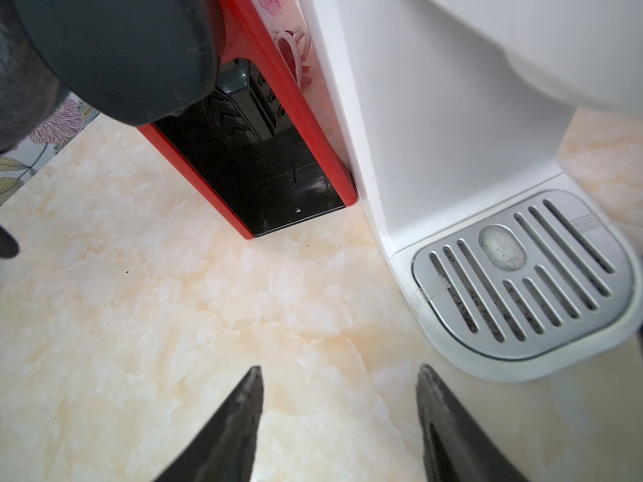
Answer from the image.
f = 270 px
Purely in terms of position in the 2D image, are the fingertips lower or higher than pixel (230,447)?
higher
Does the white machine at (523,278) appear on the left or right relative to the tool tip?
right
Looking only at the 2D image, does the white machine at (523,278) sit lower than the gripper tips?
no
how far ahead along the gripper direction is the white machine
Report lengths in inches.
2.3
